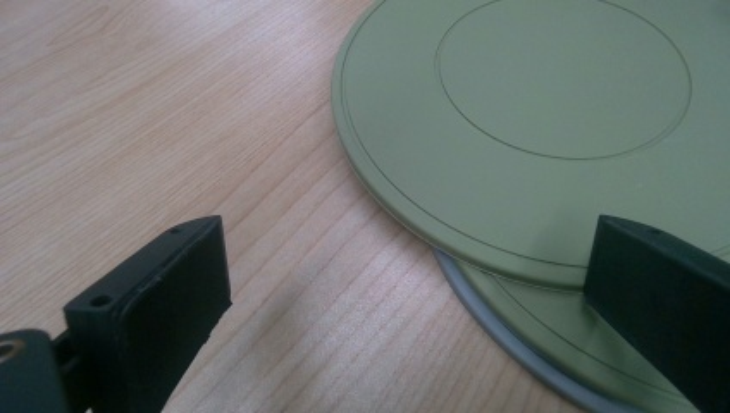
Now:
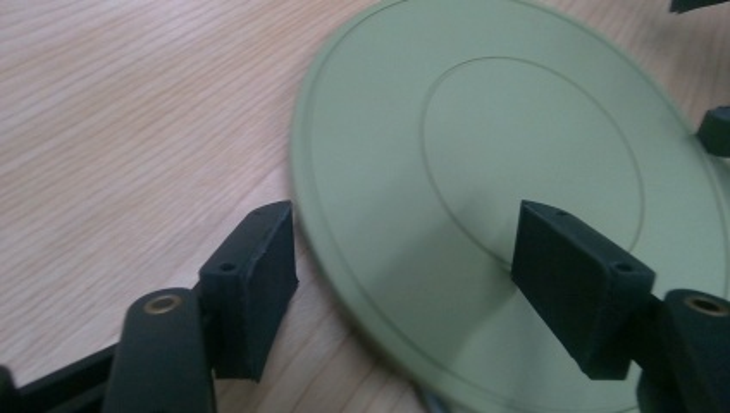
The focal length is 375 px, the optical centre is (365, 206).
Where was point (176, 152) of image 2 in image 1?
[257, 102]
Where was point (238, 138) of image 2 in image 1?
[298, 89]
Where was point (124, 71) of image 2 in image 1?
[228, 60]
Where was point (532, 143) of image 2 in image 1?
[546, 51]
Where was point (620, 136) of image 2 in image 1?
[655, 31]
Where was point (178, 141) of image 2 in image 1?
[258, 96]
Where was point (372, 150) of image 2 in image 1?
[392, 74]
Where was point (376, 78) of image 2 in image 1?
[398, 27]
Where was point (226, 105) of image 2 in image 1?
[291, 70]
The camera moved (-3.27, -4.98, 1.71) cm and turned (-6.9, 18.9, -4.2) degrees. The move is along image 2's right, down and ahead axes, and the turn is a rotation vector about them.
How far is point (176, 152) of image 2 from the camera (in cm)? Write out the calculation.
In image 1: (257, 102)
Lens distortion: small
Without the rotation = (257, 102) rotated by (6.9, -18.9, 4.2) degrees = (105, 13)
Parallax in y = 13 - 152 = -139 px
Pixels from centre = 13 - 206 = -193 px
Depth = (focal length * move down - pixels from centre * move ahead) / parallax = (375 * (-4.98) - (-193) * 1.71) / (-139) = (-1867.5 - (-330.03)) / (-139) = -1537.47 / (-139) = 11.1 cm
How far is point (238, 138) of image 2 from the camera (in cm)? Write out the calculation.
In image 1: (298, 89)
Lens distortion: small
Without the rotation = (298, 89) rotated by (6.9, -18.9, 4.2) degrees = (162, 8)
Parallax in y = 8 - 138 = -130 px
Pixels from centre = 8 - 206 = -198 px
Depth = (focal length * move down - pixels from centre * move ahead) / parallax = (375 * (-4.98) - (-198) * 1.71) / (-130) = (-1867.5 - (-338.58)) / (-130) = -1528.92 / (-130) = 11.8 cm
